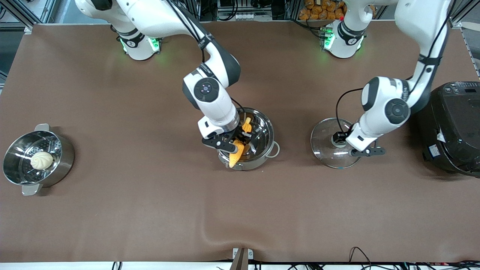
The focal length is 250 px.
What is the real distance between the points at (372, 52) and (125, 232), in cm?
142.3
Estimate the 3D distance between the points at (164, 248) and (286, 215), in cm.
49.9
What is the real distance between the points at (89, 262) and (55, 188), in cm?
35.2
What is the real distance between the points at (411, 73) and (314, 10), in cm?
120.4
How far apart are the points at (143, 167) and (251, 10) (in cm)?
172.2
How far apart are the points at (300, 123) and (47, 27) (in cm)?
146.8
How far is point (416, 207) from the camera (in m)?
1.00
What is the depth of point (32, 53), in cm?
130.7
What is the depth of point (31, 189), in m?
0.99
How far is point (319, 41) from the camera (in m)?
1.30
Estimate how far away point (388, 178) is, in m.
1.04
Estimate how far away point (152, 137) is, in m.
1.13
